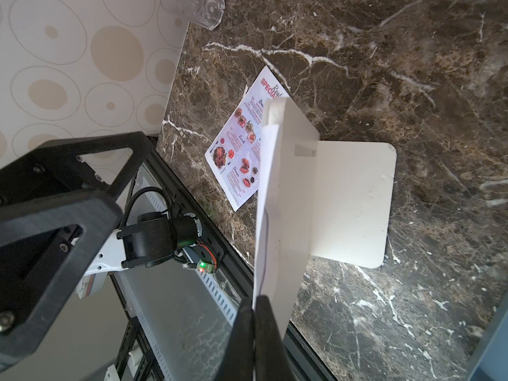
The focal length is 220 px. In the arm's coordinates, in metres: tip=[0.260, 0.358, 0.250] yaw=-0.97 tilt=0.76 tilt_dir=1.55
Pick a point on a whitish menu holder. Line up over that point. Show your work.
Whitish menu holder: at (337, 192)
Where the gripper would land: (368, 219)
Error right in the picture ≈ -0.039 m
Error up in the picture ≈ 0.030 m
Picture right, in the arm's axes = (cos(yaw), sin(yaw)) = (cos(-0.97), sin(-0.97)) = (0.565, -0.825)
Picture up, in the arm's axes = (-sin(yaw), cos(yaw)) = (0.825, 0.565)
Move = error right × picture right + error up × picture up = -0.039 × (0.565, -0.825) + 0.030 × (0.825, 0.565) = (0.003, 0.049) m
Target = tip + move = (0.260, 0.358) + (0.003, 0.049) = (0.263, 0.407) m
Length of the move = √(0.003² + 0.049²) = 0.049 m
Lined up to begin with (within 0.02 m)? 0.049 ≥ 0.02, so no
